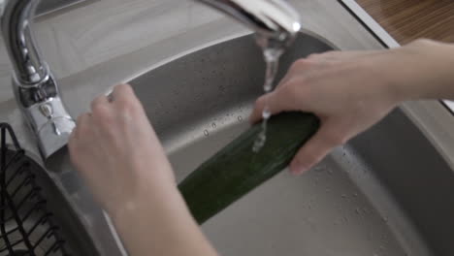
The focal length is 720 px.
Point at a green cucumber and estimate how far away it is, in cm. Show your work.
Pixel: (245, 164)
Edges: (187, 205), (314, 115)
Size in pixels = sqrt((314 - 187)^2 + (205 - 115)^2) = 156 px
Real size ≈ 16.0 cm
Distance = focal length * real size / size in pixels = 720 * 16.0 / 156 = 73.8 cm
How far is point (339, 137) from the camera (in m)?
0.741
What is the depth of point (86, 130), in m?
0.700
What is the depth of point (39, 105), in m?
0.795
